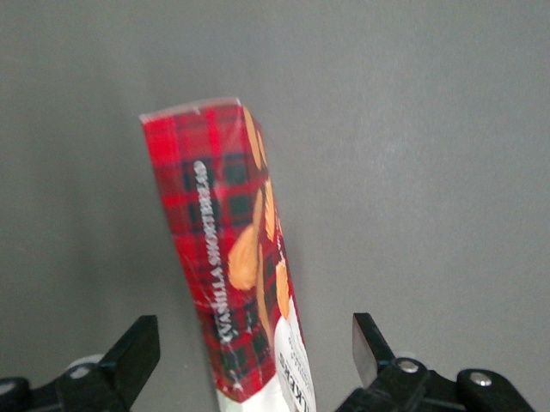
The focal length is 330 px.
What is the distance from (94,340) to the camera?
0.255m

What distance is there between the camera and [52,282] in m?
0.249

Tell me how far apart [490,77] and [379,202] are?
116 millimetres

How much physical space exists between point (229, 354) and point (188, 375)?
0.498 ft

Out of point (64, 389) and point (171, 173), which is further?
point (171, 173)

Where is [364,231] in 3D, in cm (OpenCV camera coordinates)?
(6.4, 1.5, 24.5)

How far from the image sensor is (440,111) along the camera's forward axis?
235mm

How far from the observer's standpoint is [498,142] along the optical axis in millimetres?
238

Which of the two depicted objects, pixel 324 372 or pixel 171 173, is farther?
pixel 324 372

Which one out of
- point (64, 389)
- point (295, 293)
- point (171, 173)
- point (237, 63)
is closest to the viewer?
point (64, 389)

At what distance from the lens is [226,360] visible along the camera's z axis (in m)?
0.134

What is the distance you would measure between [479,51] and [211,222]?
0.226m

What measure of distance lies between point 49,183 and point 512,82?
0.337 m

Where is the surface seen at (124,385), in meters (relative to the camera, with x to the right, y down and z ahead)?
(-0.054, 0.061, 0.116)

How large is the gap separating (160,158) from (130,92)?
133 millimetres

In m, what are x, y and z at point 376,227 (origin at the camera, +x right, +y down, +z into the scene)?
(0.073, 0.012, 0.245)

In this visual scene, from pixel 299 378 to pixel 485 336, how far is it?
0.159 meters

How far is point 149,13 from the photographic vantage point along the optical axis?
0.225 m

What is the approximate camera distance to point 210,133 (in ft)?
0.422

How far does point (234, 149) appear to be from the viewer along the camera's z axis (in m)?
0.131

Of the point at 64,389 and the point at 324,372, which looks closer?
the point at 64,389

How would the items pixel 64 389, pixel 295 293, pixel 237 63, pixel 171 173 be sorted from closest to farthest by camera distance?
pixel 64 389, pixel 171 173, pixel 237 63, pixel 295 293

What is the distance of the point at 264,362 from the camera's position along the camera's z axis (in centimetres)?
14.3
